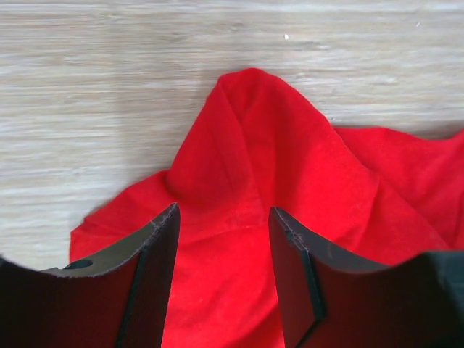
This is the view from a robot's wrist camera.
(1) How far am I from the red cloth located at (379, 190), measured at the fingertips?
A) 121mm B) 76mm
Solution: A
